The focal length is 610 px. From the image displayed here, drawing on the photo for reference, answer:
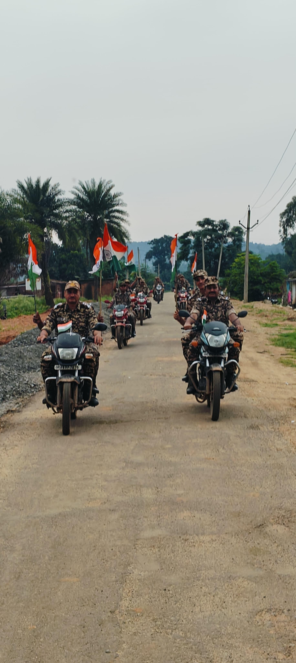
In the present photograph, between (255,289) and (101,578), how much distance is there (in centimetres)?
4971

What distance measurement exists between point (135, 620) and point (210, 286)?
6085 millimetres

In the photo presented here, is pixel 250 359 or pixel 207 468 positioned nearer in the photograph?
pixel 207 468

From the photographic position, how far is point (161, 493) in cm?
495

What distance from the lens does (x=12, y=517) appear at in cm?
462

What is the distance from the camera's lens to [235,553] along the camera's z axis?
384cm

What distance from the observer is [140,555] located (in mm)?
3854

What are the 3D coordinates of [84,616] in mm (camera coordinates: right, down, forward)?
(-330, 1477, 3182)

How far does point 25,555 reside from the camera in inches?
155

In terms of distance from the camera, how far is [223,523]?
430 cm

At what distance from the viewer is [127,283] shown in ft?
61.4

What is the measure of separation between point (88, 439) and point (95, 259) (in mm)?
11534

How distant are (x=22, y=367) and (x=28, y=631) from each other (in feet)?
34.4

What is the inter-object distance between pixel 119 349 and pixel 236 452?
10680 millimetres

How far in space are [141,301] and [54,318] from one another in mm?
16766

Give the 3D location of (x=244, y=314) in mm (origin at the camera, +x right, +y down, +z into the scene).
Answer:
(1346, -243, 8562)

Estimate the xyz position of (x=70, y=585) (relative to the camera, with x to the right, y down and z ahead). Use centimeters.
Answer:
(-44, 145, 351)

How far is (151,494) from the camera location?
16.2 feet

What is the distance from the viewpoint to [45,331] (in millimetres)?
8039

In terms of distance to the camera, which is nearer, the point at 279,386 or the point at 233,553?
the point at 233,553

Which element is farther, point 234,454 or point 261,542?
point 234,454

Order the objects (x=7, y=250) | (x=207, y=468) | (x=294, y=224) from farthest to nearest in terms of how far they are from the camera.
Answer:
(x=294, y=224) > (x=7, y=250) > (x=207, y=468)

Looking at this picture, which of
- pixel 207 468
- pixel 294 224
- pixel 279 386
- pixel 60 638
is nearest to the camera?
pixel 60 638
